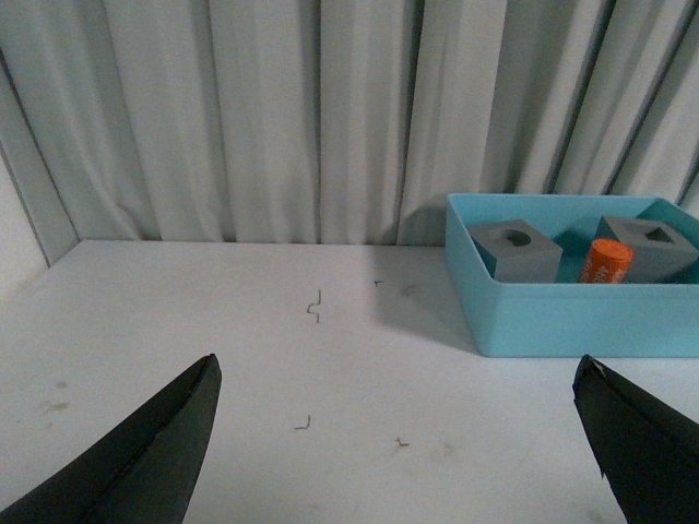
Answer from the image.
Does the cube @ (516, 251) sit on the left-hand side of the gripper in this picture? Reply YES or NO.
NO
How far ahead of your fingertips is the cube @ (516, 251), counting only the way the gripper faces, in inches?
14.5
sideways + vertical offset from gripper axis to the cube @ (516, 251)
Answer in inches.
7.3 to the right / 6.5 down
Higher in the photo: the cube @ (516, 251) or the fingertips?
the cube @ (516, 251)
